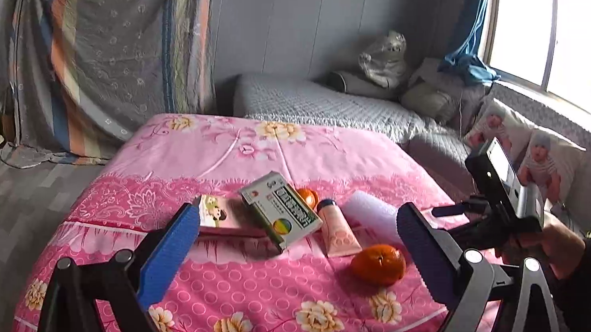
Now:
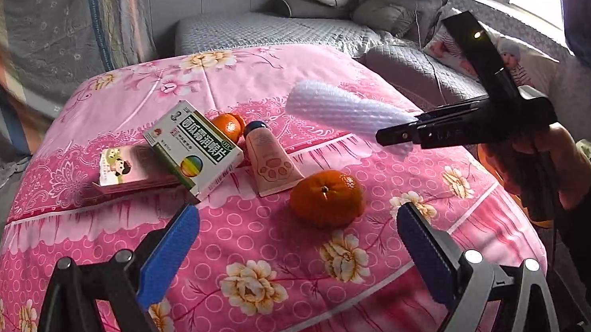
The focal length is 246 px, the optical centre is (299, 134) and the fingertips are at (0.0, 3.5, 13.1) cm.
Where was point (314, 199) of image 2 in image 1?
[371, 264]
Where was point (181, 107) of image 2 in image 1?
[275, 177]
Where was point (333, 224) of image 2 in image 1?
[382, 283]
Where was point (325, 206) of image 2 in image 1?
[378, 269]
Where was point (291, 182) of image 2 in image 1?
[351, 250]
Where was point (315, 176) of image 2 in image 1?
[374, 247]
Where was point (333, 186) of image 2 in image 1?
[387, 256]
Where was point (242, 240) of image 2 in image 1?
[314, 286]
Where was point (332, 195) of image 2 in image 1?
[385, 262]
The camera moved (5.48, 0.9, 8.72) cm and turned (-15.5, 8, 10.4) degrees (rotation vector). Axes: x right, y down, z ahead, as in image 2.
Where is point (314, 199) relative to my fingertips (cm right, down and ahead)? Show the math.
Same point in image 1: (371, 264)
Lens distortion: too large to triangulate
Depth ≈ 20.5 cm
Right of the camera ≈ 1.3 cm
Down from the camera ≈ 5.6 cm
Offset = (right, down, depth) - fingertips = (1.3, 5.6, 20.5) - (0.0, 3.5, 13.1) = (1.3, 2.1, 7.4) cm
Would closing now pinch that exact spot? no
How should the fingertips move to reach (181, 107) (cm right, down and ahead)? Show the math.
Same point in image 1: (275, 177)
Lens distortion: too large to triangulate
Depth ≈ 25.1 cm
Right of the camera ≈ -13.2 cm
Down from the camera ≈ -3.1 cm
Offset = (right, down, depth) - fingertips = (-13.2, -3.1, 25.1) - (0.0, 3.5, 13.1) = (-13.2, -6.6, 12.0) cm
Would closing now pinch that exact spot? no
